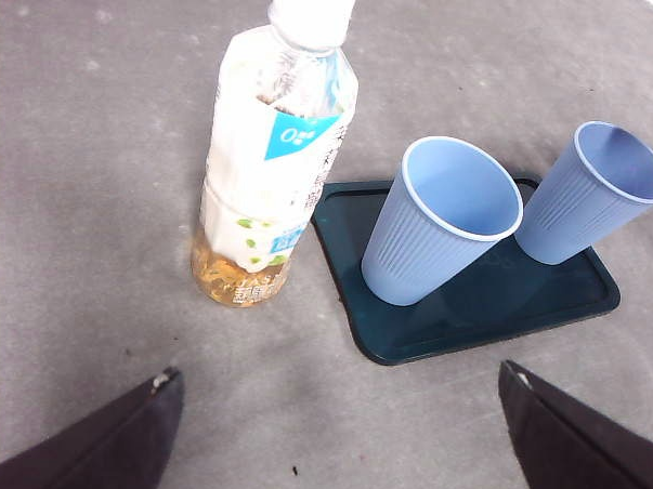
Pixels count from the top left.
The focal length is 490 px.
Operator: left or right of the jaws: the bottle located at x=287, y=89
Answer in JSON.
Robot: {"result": "left"}
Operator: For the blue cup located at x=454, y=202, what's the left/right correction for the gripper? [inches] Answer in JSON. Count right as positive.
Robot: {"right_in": 3.1}
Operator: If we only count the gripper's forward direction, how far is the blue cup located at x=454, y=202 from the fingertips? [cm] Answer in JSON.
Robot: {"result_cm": 23.7}
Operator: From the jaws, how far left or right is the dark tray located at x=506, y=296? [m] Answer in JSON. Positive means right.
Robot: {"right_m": 0.134}
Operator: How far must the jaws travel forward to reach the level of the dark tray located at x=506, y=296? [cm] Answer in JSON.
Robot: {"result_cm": 26.8}
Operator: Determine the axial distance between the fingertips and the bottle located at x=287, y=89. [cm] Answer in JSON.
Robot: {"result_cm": 10.7}
